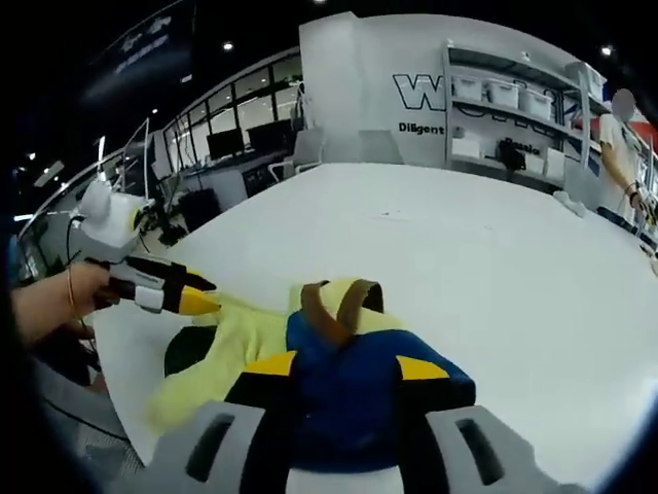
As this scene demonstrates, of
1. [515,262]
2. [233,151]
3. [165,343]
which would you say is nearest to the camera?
[165,343]

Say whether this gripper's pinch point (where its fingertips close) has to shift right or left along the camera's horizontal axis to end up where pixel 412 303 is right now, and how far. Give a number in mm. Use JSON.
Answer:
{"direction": "right", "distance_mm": 75}

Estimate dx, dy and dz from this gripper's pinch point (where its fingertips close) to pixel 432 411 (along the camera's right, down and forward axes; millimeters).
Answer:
(21, -2, -70)

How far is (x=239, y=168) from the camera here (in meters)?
1.79

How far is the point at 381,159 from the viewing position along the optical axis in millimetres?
1798

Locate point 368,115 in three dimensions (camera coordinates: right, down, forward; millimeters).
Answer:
(312, -1648, 2106)

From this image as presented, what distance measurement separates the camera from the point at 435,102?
1.80 metres

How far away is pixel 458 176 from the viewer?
2.472 feet

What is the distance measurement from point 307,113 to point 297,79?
4.411 feet

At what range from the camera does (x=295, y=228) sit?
44.0 centimetres

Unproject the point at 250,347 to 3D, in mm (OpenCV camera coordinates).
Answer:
(-79, 77, 164)

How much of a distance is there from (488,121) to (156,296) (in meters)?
2.82

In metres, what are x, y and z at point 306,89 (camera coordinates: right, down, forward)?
(-0.410, -2.004, 1.970)

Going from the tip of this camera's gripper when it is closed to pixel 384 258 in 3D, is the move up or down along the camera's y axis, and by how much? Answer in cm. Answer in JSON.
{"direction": "up", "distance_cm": 5.5}

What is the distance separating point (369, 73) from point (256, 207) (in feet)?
7.96

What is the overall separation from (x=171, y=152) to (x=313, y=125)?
16.062 ft

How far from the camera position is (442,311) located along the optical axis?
0.760 ft

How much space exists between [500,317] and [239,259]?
0.42 metres

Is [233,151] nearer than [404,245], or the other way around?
[404,245]

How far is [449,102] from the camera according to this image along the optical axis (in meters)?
1.31

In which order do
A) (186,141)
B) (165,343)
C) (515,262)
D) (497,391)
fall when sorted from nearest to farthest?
(497,391) < (165,343) < (515,262) < (186,141)

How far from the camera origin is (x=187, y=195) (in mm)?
1977

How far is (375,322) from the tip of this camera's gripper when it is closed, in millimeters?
57

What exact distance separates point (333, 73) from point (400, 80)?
0.77m

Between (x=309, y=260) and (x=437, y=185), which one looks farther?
(x=437, y=185)

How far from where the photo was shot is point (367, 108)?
2.06 meters

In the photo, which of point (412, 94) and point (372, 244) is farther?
point (412, 94)
